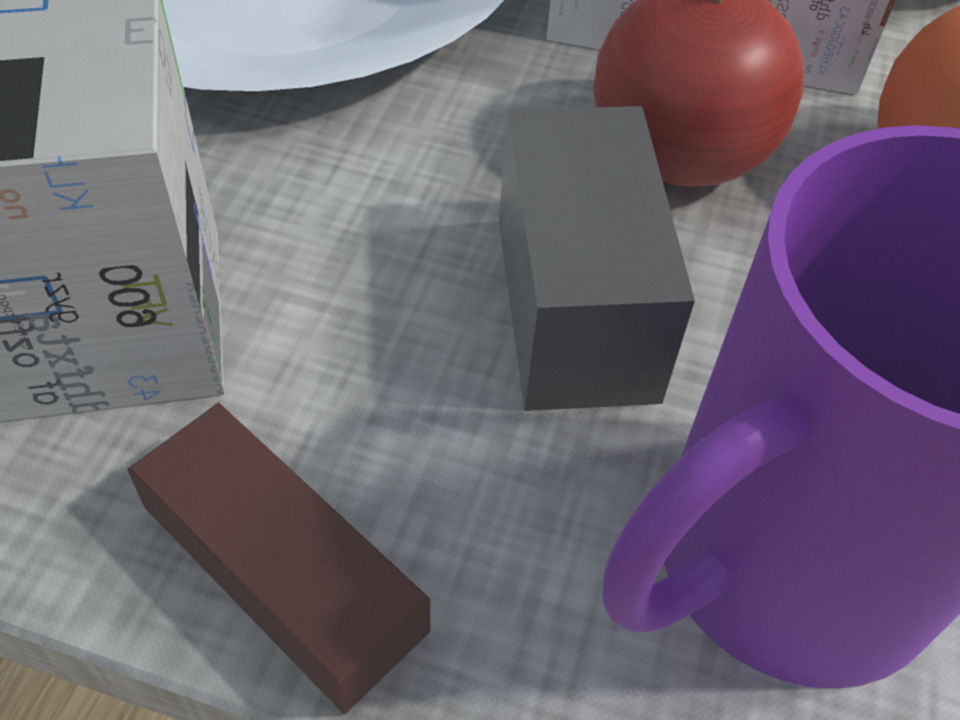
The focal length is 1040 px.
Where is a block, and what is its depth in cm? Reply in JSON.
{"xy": [590, 259], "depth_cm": 27.7}
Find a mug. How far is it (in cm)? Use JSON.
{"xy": [864, 451], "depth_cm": 18.3}
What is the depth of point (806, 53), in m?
0.388
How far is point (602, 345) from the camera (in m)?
0.282
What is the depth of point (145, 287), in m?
0.262
